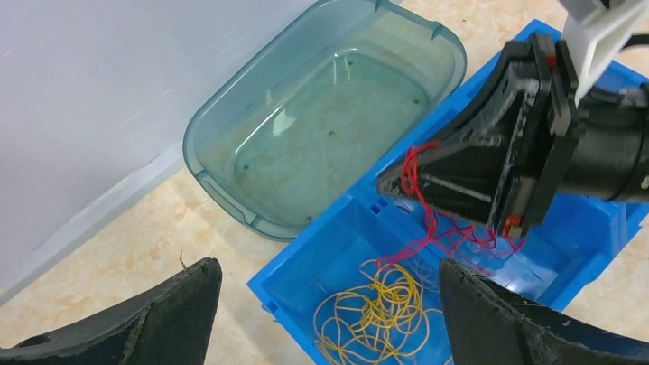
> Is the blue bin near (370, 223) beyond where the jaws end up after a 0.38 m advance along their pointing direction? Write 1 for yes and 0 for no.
0
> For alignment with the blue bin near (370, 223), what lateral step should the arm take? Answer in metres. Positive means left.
-0.046
